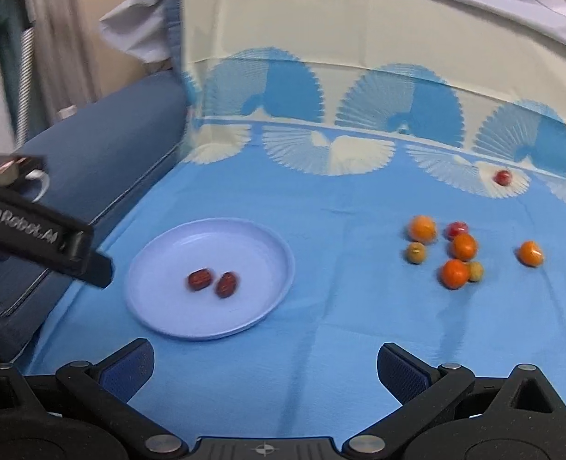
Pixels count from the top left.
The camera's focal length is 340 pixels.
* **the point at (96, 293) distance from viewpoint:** 389 mm
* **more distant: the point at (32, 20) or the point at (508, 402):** the point at (32, 20)
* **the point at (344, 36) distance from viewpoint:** 618 mm
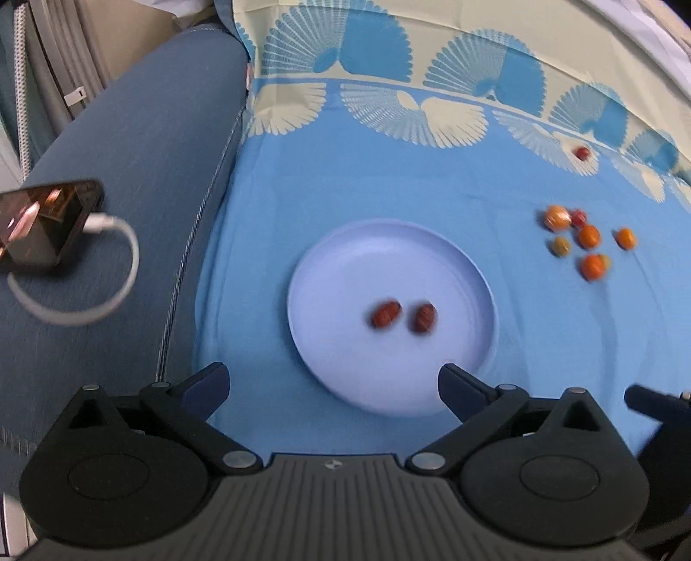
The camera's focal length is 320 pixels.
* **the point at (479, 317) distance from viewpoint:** 296 mm
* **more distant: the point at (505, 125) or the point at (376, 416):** the point at (505, 125)
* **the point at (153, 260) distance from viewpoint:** 230 mm
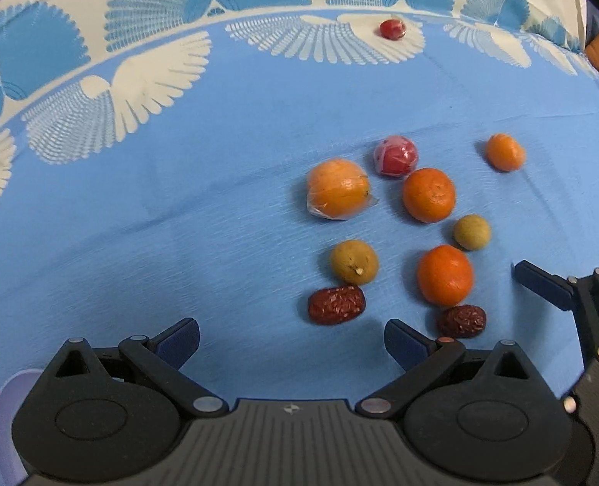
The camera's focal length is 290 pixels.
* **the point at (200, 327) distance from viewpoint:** 157 mm
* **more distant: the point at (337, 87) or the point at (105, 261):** the point at (337, 87)
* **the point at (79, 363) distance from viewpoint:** 70 mm
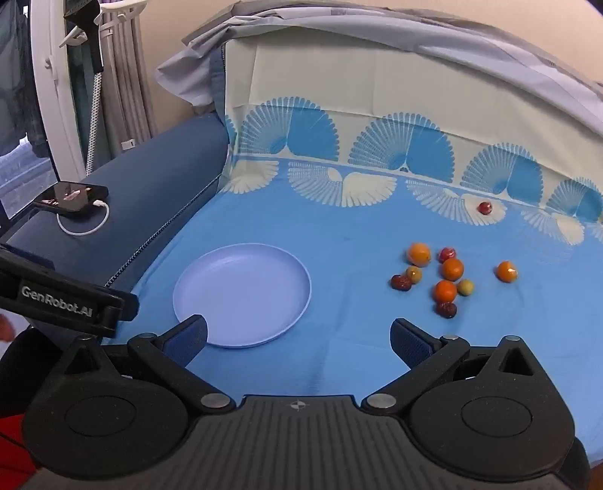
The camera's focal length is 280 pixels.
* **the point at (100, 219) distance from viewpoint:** 341 mm
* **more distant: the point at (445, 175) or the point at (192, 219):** the point at (445, 175)
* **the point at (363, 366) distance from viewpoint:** 312 mm
